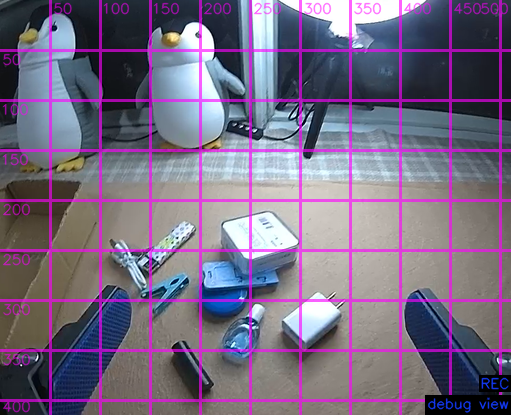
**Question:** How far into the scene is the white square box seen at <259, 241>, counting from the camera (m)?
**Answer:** 0.346 meters

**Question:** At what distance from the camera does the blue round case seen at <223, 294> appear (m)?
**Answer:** 0.324 meters

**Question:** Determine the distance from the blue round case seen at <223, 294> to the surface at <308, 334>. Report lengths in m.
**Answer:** 0.096 meters

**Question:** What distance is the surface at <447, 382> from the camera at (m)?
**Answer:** 0.072 meters

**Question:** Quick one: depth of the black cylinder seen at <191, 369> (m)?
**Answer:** 0.265 meters

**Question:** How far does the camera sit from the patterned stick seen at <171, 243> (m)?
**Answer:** 0.380 meters

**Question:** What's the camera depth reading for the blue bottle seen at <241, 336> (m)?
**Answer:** 0.295 meters

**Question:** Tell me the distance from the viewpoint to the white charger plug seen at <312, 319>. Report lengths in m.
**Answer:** 0.289 meters

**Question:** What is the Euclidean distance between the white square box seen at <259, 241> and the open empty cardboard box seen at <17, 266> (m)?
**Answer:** 0.336 meters

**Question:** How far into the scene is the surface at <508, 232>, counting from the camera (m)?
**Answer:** 0.371 meters

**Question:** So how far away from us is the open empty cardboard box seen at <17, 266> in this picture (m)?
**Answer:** 0.355 meters

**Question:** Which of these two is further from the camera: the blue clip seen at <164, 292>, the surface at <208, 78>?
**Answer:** the surface at <208, 78>

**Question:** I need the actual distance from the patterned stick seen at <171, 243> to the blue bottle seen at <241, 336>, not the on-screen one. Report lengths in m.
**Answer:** 0.146 meters

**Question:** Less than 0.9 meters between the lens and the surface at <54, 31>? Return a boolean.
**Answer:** true

